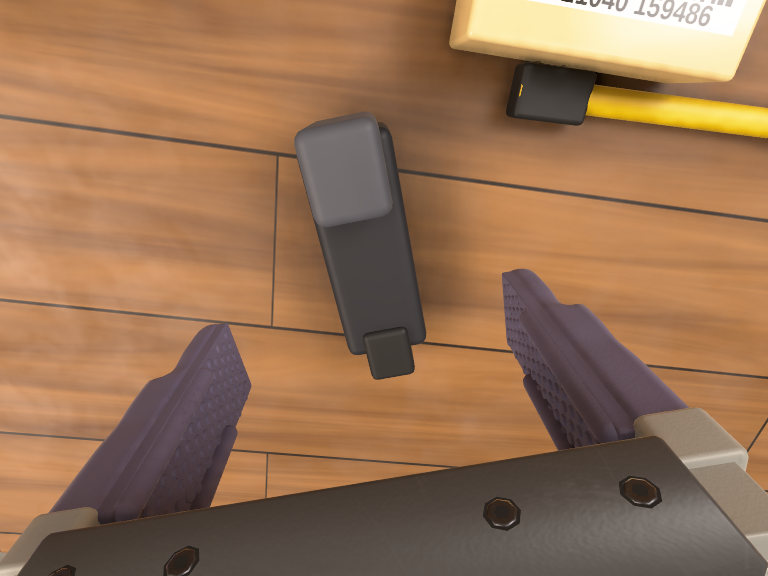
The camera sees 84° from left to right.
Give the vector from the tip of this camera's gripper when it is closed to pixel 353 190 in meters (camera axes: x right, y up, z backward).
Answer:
(-0.009, 0.059, -0.040)

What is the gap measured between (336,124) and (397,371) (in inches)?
5.92

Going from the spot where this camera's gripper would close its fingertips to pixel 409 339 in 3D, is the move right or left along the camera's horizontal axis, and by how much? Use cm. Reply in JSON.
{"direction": "right", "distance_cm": 2.0}

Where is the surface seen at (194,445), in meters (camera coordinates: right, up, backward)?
(-0.050, -0.042, -0.114)

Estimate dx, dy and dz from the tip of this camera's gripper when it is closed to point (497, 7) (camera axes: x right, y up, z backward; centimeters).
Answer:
(5.4, 13.8, -3.4)

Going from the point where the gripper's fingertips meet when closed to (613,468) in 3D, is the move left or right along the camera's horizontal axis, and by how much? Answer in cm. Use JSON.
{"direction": "right", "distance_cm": 3.6}

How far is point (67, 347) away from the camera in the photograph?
30.8cm

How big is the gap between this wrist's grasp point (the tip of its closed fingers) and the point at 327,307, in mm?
152

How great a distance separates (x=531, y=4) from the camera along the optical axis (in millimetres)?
187

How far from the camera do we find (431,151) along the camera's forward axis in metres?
0.259

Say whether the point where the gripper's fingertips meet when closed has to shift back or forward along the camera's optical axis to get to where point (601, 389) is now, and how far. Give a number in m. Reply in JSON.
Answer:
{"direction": "back", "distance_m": 0.066}

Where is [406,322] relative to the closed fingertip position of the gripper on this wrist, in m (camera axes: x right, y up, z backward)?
(0.018, -0.005, -0.104)

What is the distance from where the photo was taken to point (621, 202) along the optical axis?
27.6cm

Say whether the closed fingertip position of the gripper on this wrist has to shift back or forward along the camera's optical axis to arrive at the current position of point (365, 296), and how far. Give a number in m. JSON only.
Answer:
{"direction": "forward", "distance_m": 0.096}

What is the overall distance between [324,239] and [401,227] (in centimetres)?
4.2

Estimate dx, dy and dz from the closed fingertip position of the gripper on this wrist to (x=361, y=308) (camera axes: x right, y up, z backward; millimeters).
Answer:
(-8, 4, -99)

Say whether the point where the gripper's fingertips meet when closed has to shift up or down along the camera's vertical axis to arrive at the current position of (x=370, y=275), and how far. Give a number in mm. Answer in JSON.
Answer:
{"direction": "up", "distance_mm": 23}

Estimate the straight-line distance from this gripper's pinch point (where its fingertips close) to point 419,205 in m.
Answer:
0.141

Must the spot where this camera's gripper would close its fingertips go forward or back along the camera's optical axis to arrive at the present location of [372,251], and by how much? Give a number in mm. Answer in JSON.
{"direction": "forward", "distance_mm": 84}

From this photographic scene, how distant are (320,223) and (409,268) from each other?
0.211 feet
